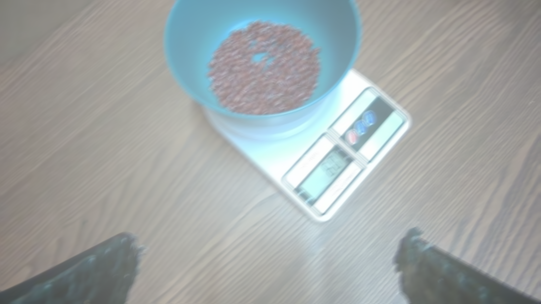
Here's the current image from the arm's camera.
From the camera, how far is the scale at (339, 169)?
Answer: 27.9 cm
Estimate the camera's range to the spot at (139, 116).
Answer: 32.8 cm
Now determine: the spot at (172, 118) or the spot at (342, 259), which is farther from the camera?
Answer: The spot at (172, 118)
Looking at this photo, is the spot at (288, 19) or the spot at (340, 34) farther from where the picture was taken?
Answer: The spot at (288, 19)
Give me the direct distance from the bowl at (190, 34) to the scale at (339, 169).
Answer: 19.9 cm
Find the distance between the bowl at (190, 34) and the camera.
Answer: 26.7 cm
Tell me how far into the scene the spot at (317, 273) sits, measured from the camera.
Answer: 26.8 cm
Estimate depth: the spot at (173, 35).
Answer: 24.3 cm
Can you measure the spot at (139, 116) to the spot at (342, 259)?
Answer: 28.0 cm
